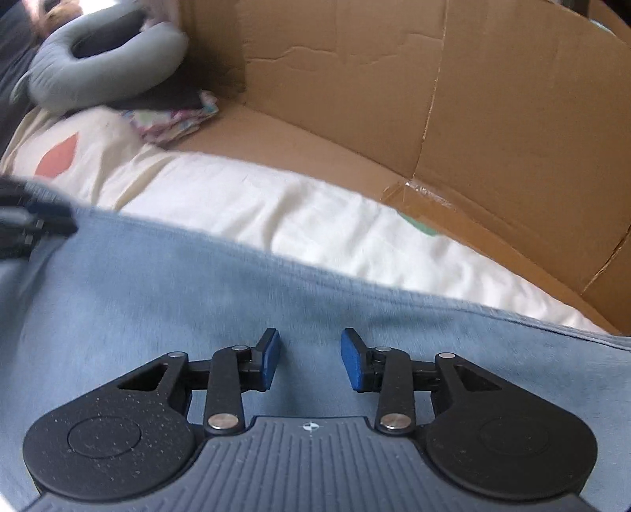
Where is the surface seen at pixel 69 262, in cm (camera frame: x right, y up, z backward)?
(-21.2, 0.6, -18.7)

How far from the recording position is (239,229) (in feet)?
0.68

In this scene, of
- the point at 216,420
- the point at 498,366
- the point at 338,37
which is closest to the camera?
the point at 216,420

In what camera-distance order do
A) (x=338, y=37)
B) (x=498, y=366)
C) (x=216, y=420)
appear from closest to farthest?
1. (x=216, y=420)
2. (x=498, y=366)
3. (x=338, y=37)

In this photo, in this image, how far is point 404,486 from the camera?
38mm

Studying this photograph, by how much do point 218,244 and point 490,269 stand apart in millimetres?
199

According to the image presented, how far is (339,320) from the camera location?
165 mm

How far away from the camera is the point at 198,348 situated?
6.18 inches

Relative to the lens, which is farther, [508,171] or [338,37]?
[338,37]

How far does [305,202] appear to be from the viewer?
9.03 inches

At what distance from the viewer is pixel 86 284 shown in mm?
177

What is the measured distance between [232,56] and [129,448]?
0.48 m

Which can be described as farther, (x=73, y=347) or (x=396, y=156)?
(x=396, y=156)

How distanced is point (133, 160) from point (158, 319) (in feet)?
0.72

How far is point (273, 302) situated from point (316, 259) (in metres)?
0.04

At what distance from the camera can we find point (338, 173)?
291 mm

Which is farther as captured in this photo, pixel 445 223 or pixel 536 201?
pixel 445 223

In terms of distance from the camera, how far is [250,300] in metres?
0.17

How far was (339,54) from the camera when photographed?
0.24m

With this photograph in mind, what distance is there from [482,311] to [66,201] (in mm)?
386

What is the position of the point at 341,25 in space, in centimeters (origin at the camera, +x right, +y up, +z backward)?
(2.8, 24.6, -21.9)

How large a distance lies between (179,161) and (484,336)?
1.033 ft

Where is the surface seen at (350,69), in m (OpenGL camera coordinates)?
(0.037, 0.206, -0.250)
